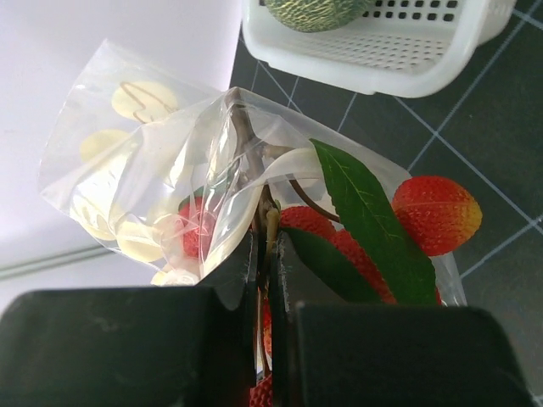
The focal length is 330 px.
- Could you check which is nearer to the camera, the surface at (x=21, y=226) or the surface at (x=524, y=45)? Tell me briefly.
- The surface at (x=524, y=45).
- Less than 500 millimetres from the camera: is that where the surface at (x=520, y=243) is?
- Yes
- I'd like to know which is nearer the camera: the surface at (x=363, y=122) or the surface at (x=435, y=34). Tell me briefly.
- The closer one is the surface at (x=435, y=34).
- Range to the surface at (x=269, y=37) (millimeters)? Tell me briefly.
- Roughly 343 millimetres from the viewpoint.
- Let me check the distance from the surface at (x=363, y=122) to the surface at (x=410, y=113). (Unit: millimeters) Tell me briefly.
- They're about 62 millimetres apart.
